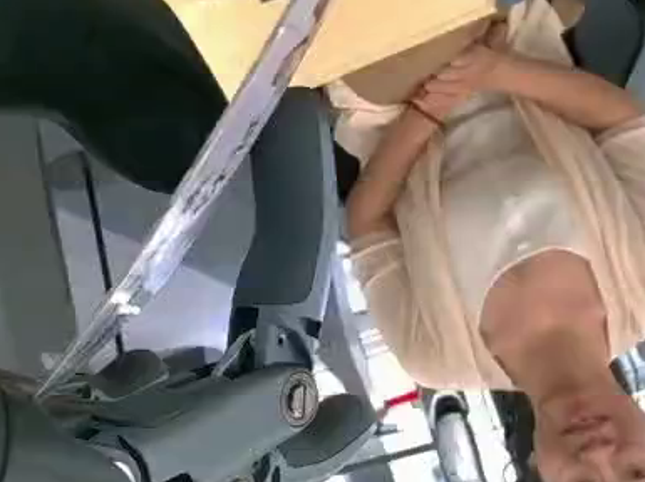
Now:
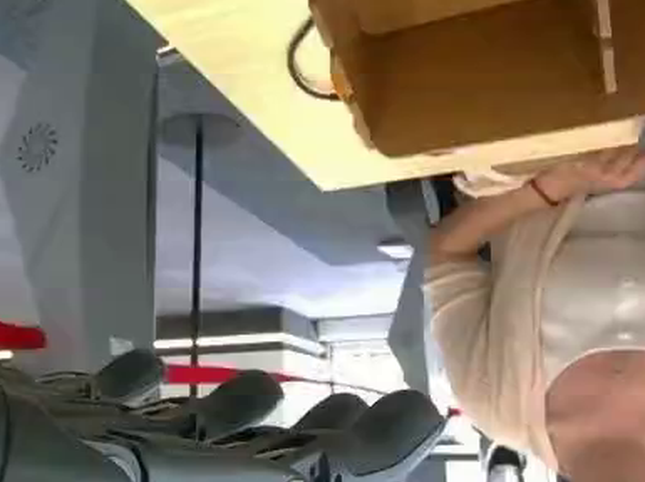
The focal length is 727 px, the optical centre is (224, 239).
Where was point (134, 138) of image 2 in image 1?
[27, 167]
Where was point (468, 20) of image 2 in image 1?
out of view
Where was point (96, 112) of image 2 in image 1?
out of view
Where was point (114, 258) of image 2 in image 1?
[29, 277]
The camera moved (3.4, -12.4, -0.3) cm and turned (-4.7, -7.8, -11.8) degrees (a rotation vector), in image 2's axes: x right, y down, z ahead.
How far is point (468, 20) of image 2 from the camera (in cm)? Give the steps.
Same point in image 1: out of view, so can't triangulate
Estimated depth ~ 32.1 cm
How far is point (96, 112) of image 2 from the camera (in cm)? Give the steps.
Same point in image 1: out of view, so can't triangulate
Estimated depth ~ 130.7 cm
